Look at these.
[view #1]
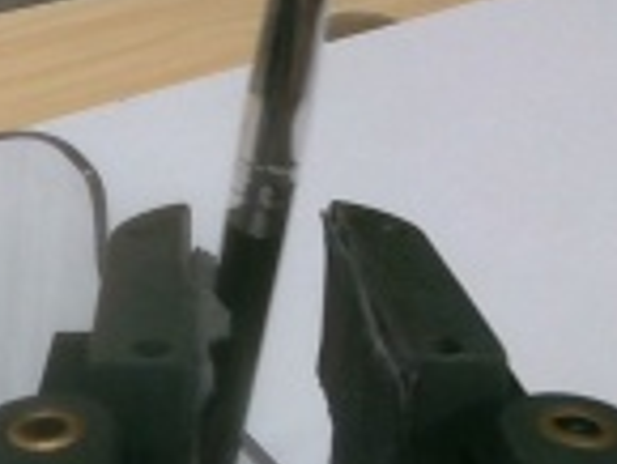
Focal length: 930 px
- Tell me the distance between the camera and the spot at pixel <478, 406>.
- That's 7.9 centimeters.
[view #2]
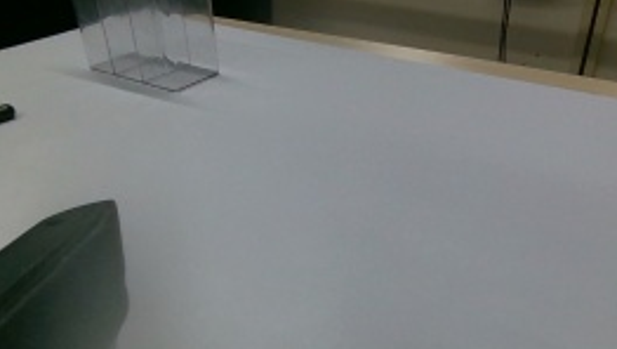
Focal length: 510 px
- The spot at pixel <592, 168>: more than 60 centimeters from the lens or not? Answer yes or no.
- no
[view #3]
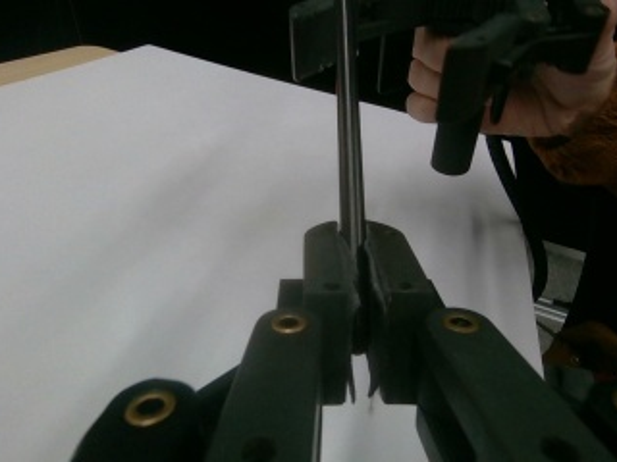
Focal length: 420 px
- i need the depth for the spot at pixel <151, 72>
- The camera is 49.5 centimeters from the spot at pixel <151, 72>.
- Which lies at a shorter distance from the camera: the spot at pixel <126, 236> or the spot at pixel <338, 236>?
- The spot at pixel <338, 236> is closer to the camera.
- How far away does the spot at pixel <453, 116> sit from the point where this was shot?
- About 12.5 centimeters.
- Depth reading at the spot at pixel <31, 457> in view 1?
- 6.6 centimeters or so.
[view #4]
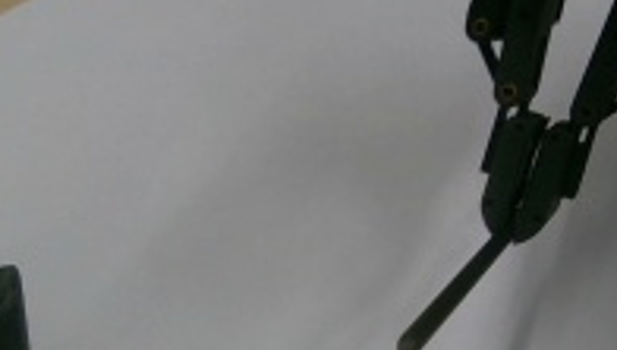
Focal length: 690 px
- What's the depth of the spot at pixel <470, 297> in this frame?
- Looks like 28.4 centimeters.
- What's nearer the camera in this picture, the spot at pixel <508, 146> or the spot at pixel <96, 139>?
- The spot at pixel <508, 146>.
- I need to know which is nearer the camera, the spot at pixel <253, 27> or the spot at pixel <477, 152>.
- The spot at pixel <477, 152> is closest.
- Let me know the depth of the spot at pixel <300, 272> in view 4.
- Roughly 29.4 centimeters from the viewpoint.
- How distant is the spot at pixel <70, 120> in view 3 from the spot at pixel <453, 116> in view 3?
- Straight line: 36.0 centimeters.
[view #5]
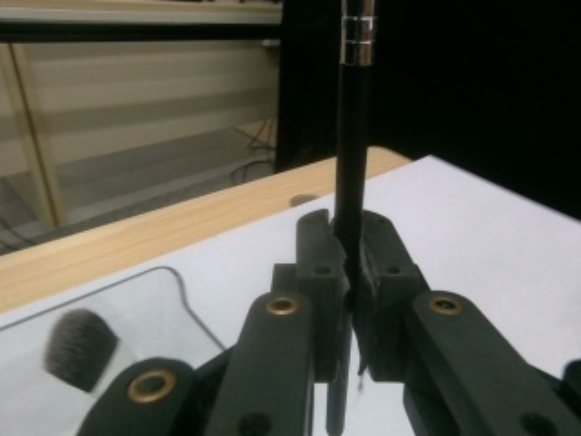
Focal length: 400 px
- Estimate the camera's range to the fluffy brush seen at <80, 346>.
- Looks like 11.7 centimeters.
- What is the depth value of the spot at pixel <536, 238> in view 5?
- That's 44.8 centimeters.
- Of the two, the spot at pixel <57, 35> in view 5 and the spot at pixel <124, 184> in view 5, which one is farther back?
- the spot at pixel <124, 184> in view 5
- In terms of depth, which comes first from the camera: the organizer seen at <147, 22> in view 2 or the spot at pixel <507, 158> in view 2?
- Going with the spot at pixel <507, 158> in view 2.
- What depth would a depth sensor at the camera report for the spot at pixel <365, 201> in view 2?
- Maybe 29.6 centimeters.
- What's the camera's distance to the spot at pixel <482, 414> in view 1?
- Maybe 7.8 centimeters.
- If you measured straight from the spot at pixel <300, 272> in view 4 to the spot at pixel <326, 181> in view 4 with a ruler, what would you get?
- I get 6.4 centimeters.
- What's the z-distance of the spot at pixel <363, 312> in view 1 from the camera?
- The depth is 8.7 centimeters.
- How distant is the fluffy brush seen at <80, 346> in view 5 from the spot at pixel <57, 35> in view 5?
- About 89.6 centimeters.
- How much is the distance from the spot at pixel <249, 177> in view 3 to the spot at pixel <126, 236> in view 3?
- I'd say 11.5 centimeters.
